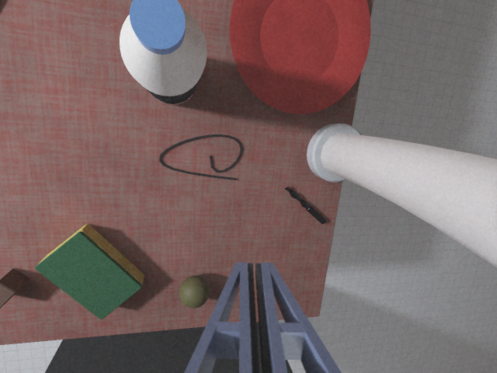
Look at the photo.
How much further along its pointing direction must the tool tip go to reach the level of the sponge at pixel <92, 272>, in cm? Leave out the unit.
19.8
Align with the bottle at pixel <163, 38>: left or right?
left
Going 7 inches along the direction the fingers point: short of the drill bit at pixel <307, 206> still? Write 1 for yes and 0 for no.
1
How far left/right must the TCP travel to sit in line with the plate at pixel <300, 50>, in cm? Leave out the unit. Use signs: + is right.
+7.7
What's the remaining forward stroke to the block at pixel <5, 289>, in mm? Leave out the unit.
173
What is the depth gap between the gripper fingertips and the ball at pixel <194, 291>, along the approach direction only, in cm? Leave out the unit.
21.0
